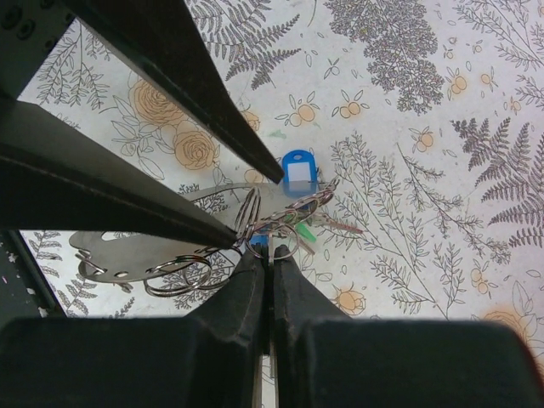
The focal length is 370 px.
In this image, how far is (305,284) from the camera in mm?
101

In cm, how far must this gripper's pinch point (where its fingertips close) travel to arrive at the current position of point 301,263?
9.9

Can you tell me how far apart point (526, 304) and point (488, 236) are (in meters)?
0.057

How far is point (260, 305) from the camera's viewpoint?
0.285ft

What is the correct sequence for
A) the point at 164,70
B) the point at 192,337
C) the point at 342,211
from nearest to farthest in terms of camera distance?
the point at 192,337 → the point at 164,70 → the point at 342,211

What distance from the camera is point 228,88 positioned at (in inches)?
10.03

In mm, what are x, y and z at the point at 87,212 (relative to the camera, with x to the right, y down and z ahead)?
(-39, 2, 78)

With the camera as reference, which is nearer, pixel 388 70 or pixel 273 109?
pixel 273 109

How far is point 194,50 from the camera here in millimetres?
77

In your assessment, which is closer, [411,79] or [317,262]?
[317,262]

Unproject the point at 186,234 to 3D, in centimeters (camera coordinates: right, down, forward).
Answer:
(-2.4, 0.8, 10.1)

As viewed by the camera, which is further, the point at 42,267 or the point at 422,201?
the point at 422,201

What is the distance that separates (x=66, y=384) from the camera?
31mm

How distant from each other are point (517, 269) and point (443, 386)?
0.298 meters

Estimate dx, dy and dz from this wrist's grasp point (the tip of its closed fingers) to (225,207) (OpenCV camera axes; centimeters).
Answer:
(-2.9, -1.8, 9.1)

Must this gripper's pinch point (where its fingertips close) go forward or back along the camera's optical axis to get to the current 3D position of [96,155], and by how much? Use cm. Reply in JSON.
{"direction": "back", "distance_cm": 5.7}

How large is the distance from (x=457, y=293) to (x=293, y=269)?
0.651ft

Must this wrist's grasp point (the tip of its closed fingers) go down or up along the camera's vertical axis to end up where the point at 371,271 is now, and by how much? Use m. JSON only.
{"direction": "down", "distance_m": 0.026}

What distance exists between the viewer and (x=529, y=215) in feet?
0.928

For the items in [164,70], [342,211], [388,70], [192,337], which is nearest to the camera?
[192,337]

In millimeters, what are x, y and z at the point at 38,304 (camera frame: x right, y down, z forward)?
(-136, 59, 210)

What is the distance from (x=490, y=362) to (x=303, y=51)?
0.270m

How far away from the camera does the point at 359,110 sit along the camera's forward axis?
271 millimetres

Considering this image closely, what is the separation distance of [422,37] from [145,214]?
0.942ft

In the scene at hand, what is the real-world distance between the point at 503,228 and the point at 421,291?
0.086 metres

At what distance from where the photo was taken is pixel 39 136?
74 mm

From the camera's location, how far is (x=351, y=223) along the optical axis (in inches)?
10.04
